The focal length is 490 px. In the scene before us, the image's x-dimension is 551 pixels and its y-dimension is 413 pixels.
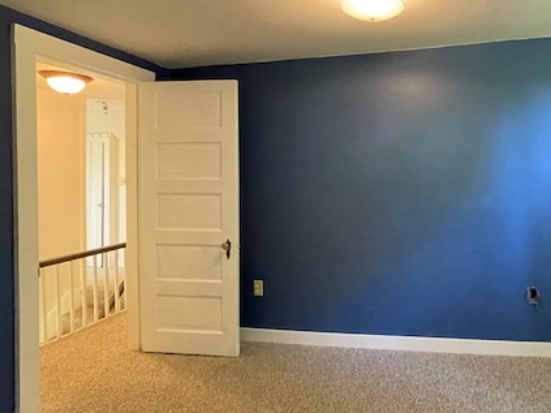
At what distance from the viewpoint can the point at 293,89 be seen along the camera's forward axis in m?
3.69

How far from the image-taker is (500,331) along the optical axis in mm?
3301

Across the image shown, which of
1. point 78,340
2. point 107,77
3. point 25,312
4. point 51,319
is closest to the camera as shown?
point 25,312

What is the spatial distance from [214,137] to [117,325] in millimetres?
2027

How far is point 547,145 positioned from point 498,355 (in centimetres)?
149

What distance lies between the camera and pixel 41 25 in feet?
8.93

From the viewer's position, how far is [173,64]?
12.6ft

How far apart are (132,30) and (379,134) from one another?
5.80ft

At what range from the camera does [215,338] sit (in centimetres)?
353

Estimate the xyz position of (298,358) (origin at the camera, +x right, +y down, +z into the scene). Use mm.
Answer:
(170, 1070, 3411)

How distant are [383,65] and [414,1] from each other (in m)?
1.04

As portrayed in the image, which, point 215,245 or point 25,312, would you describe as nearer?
point 25,312

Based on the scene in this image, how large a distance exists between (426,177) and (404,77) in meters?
0.74

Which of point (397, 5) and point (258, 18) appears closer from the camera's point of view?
point (397, 5)

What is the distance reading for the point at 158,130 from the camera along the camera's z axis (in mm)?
3586

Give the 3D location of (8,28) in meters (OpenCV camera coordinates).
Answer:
(-1.32, -0.89, 2.53)

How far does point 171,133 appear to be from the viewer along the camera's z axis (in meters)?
3.57

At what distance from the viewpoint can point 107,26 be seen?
9.34 ft

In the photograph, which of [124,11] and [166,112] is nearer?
[124,11]

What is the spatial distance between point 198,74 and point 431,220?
215 cm

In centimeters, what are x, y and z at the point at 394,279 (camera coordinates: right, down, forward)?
(87, 54, 351)

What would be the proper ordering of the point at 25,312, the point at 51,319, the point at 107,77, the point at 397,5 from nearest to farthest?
the point at 397,5
the point at 25,312
the point at 107,77
the point at 51,319

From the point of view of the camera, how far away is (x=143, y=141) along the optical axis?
3.60m
